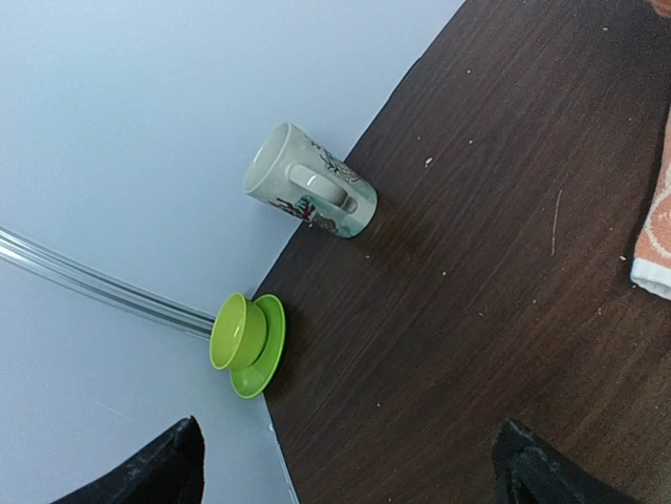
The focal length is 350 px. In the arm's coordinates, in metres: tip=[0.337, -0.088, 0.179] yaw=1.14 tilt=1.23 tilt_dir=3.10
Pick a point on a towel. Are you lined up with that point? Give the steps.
Towel: pixel (651, 268)
Going straight down, the gripper lands at: (536, 449)
Gap right in the image ≈ 0.106 m
Gap up in the image ≈ 0.077 m
Image right, in the arm's axes = (cos(yaw), sin(yaw)) = (cos(1.14), sin(1.14)) = (0.418, 0.909)
Image up, in the arm's axes = (-sin(yaw), cos(yaw)) = (-0.909, 0.418)
Move = gap right × image right + gap up × image up = 0.106 × (0.418, 0.909) + 0.077 × (-0.909, 0.418) = (-0.026, 0.129) m
New position = tip + move = (0.337, -0.088) + (-0.026, 0.129) = (0.311, 0.041) m
Distance to move = √((-0.026)² + 0.129²) = 0.132 m
Lined up (within 0.02 m)? 0.132 ≥ 0.02, so no
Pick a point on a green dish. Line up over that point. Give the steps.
Green dish: pixel (250, 380)
Going straight down, the gripper lands at: (536, 449)
Gap right in the image ≈ -0.361 m
Gap up in the image ≈ 0.129 m
Image right, in the arm's axes = (cos(yaw), sin(yaw)) = (cos(1.14), sin(1.14)) = (0.418, 0.909)
Image up, in the arm's axes = (-sin(yaw), cos(yaw)) = (-0.909, 0.418)
Move = gap right × image right + gap up × image up = -0.361 × (0.418, 0.909) + 0.129 × (-0.909, 0.418) = (-0.268, -0.274) m
New position = tip + move = (0.337, -0.088) + (-0.268, -0.274) = (0.069, -0.362) m
Distance to move = √((-0.268)² + (-0.274)²) = 0.383 m
Lined up already (within 0.02 m)? 0.383 ≥ 0.02, so no
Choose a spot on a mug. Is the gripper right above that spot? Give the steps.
Mug: pixel (295, 175)
Going straight down, the gripper lands at: (536, 449)
Gap right in the image ≈ -0.108 m
Gap up in the image ≈ 0.240 m
Image right, in the arm's axes = (cos(yaw), sin(yaw)) = (cos(1.14), sin(1.14)) = (0.418, 0.909)
Image up, in the arm's axes = (-sin(yaw), cos(yaw)) = (-0.909, 0.418)
Move = gap right × image right + gap up × image up = -0.108 × (0.418, 0.909) + 0.240 × (-0.909, 0.418) = (-0.263, 0.002) m
New position = tip + move = (0.337, -0.088) + (-0.263, 0.002) = (0.074, -0.086) m
Distance to move = √((-0.263)² + 0.002²) = 0.263 m
Lined up (within 0.02 m)? 0.263 ≥ 0.02, so no
